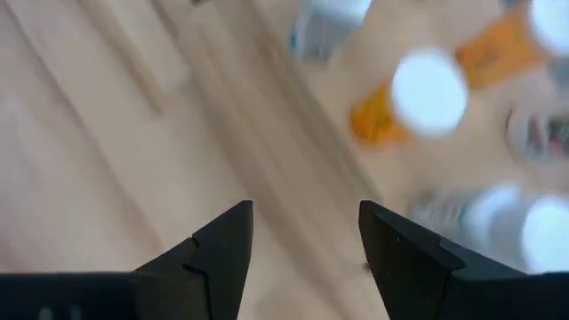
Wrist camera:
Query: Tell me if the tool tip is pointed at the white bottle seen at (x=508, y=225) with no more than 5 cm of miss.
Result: No.
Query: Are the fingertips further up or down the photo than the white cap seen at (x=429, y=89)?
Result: Down.
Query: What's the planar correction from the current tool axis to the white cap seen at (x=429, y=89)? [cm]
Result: Right: 7.0 cm, up: 3.8 cm.
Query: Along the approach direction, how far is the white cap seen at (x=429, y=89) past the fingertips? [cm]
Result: ~6.4 cm.
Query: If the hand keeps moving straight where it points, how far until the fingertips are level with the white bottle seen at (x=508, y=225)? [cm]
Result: ~2.7 cm.
